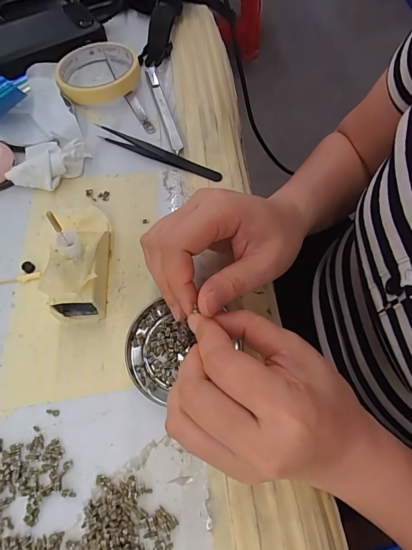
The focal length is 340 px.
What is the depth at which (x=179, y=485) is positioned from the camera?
0.673 ft

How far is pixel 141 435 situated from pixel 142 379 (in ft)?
0.114

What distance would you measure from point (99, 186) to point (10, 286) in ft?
0.373

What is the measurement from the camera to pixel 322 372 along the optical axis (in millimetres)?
178

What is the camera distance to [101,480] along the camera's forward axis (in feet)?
0.670

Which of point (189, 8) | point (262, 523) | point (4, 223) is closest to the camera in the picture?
point (262, 523)

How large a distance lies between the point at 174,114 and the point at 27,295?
230mm

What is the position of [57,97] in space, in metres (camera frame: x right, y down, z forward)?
(-0.152, -0.182, 0.346)

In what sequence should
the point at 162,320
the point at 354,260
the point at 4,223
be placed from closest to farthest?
the point at 162,320 < the point at 4,223 < the point at 354,260

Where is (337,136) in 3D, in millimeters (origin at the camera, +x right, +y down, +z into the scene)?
(146, -154, 374)

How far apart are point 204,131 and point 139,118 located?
0.228 ft

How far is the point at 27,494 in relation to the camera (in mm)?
199

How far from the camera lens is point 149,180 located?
313mm

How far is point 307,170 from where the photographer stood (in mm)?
334

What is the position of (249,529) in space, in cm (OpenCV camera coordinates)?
(2.4, 14.4, 19.0)

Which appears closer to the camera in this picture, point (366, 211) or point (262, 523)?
point (262, 523)

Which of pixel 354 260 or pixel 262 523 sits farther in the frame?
pixel 354 260

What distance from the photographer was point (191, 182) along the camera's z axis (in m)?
0.310

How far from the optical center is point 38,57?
365mm

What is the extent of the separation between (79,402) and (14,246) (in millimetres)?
142

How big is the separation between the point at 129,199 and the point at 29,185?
0.290 ft

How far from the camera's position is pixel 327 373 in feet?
0.584

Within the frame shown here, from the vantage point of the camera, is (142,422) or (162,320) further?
(162,320)
